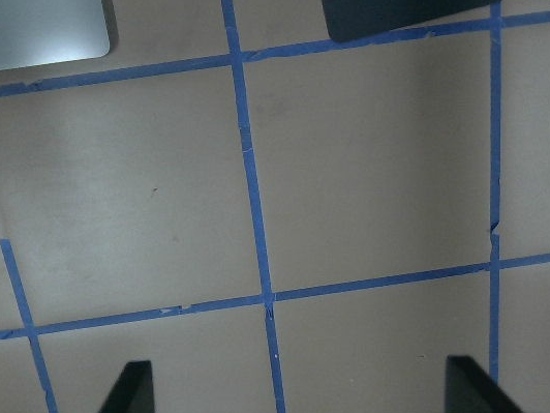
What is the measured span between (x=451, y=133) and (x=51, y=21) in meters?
0.377

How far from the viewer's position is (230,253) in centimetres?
48.1

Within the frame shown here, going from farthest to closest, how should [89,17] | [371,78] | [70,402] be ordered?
[70,402] → [371,78] → [89,17]

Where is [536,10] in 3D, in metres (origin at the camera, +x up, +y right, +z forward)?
(0.179, 0.238, 0.434)

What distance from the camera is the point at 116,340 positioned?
19.67 inches

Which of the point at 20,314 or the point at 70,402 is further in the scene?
the point at 70,402

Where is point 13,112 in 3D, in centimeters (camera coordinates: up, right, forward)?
(8.5, -23.6, 42.5)

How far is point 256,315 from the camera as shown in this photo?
50.4 cm

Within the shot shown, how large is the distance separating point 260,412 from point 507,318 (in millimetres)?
290

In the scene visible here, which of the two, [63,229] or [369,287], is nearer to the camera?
[63,229]

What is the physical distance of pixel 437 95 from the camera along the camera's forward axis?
450mm

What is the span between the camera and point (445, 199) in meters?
0.481

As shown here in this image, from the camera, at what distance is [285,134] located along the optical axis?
45.0cm

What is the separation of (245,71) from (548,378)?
1.579ft

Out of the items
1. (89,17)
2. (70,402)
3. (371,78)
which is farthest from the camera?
(70,402)

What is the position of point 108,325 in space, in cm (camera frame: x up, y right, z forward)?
(-12.3, -17.3, 49.4)

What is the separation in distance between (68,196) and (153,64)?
149mm

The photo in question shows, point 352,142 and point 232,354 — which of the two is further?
point 232,354

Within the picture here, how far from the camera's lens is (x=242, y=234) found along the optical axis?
1.561 feet

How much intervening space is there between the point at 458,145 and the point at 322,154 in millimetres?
134

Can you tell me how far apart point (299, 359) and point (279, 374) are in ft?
0.090

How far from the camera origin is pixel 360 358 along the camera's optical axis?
1.734 feet

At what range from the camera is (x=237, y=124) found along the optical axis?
0.444 metres
